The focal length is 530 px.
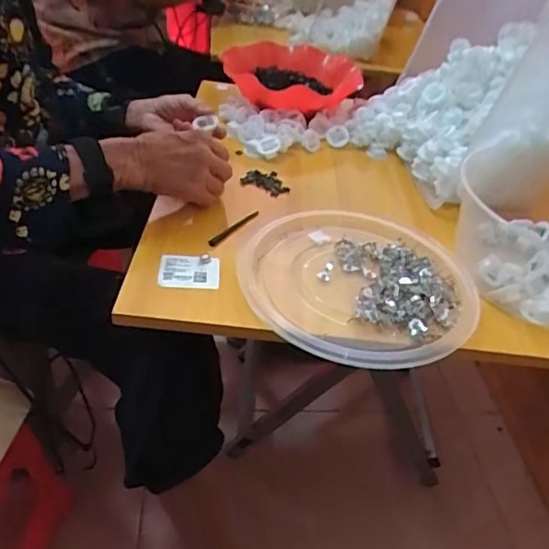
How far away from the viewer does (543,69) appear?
0.597m

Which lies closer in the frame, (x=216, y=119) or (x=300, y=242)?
(x=300, y=242)

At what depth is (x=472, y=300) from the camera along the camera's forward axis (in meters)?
0.514

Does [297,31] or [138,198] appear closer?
[138,198]

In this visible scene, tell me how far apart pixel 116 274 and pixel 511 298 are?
1.331 feet

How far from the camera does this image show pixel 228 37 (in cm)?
141.6

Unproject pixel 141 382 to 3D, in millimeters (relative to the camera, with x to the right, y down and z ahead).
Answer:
(-155, 125, 619)

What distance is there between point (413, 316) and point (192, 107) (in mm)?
414

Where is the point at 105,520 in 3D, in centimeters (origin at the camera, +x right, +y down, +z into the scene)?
(-32.0, 46.6, 101.0)

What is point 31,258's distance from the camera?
51.1cm

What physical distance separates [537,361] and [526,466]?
24.37 inches

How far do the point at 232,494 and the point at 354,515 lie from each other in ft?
0.780

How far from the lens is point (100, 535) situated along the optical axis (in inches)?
39.78

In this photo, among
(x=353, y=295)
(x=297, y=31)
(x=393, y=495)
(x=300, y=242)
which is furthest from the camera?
(x=297, y=31)

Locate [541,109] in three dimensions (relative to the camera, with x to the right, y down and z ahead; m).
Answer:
(0.311, -0.193, 0.621)

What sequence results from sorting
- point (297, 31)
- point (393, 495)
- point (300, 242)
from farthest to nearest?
1. point (297, 31)
2. point (393, 495)
3. point (300, 242)

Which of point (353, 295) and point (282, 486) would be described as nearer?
point (353, 295)

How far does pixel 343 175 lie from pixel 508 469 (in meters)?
0.649

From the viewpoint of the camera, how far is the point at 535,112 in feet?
2.037

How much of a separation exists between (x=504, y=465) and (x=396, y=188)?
0.599 m

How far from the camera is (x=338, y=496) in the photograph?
3.319 feet

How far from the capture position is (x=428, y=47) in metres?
0.850

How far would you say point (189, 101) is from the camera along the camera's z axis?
71.0cm
